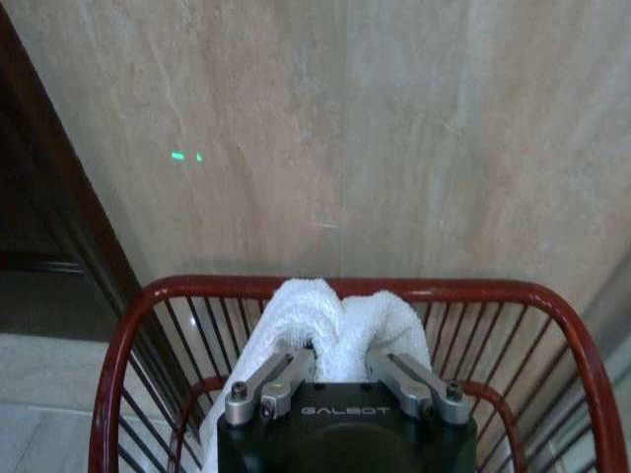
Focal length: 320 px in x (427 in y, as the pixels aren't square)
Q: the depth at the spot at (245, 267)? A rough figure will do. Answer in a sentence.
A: Its depth is about 32 centimeters.
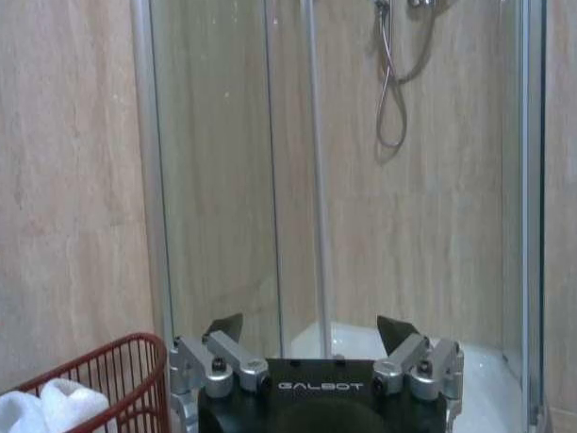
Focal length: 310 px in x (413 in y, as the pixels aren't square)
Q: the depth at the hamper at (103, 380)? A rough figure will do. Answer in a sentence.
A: Its depth is about 68 centimeters.
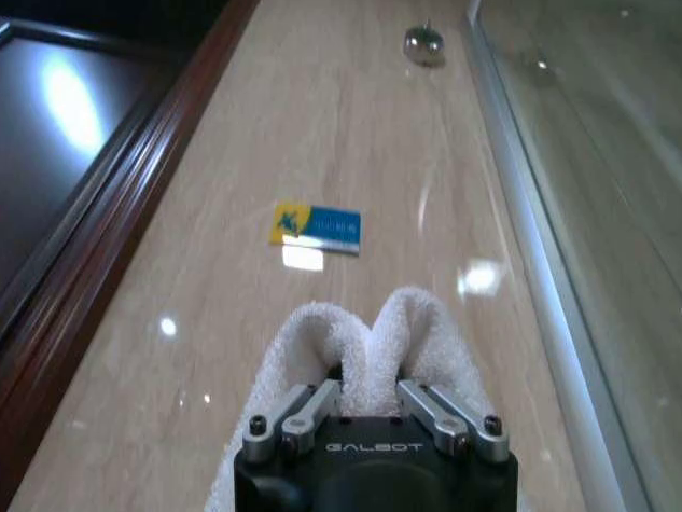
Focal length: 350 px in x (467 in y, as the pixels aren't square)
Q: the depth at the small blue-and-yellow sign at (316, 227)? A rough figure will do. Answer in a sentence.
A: Its depth is about 49 centimeters.
